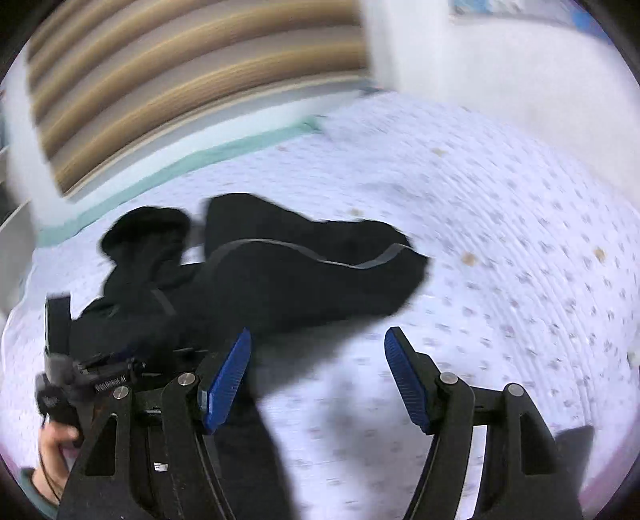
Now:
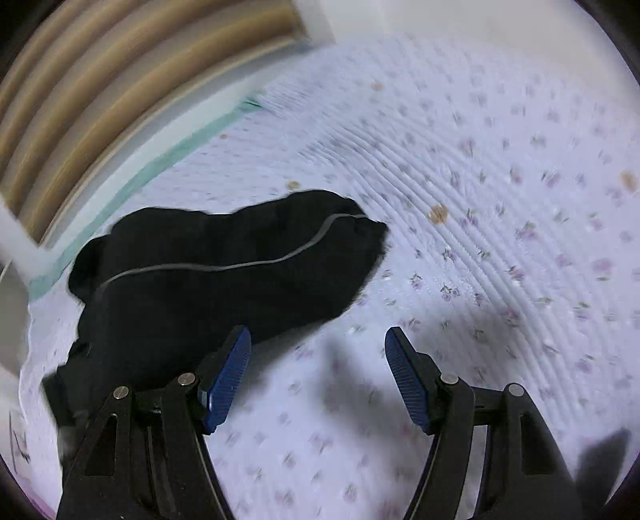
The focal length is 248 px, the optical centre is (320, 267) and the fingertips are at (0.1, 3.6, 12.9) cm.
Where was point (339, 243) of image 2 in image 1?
[395, 264]
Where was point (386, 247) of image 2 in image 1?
[427, 274]
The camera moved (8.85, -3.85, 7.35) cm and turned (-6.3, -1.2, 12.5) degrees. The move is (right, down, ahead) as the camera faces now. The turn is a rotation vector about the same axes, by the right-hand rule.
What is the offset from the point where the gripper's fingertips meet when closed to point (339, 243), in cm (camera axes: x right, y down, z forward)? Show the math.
Match in image 1: (395, 264)
Lens distortion: too large to triangulate
Estimated depth: about 22.7 cm
Right of the camera = (x - centre x) * depth / focal length = (339 - 320) * 22.7 / 248 = 1.7 cm
Down from the camera = (y - centre y) * depth / focal length = (243 - 267) * 22.7 / 248 = -2.2 cm
From the fingertips = (right, down, depth) - fingertips = (1.7, -2.2, 22.7) - (0.1, 3.6, 12.9) = (1.6, -5.8, 9.8) cm
Between the fingers? no
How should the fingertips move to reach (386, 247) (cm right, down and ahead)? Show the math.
Match in image 1: (427, 274)
Lens distortion: too large to triangulate
Estimated depth: about 24.8 cm
Right of the camera: about 6.9 cm
Down from the camera: about -2.0 cm
From the fingertips = (right, down, depth) - fingertips = (6.9, -2.0, 24.8) - (0.1, 3.6, 12.9) = (6.8, -5.6, 11.9) cm
Between the fingers? no
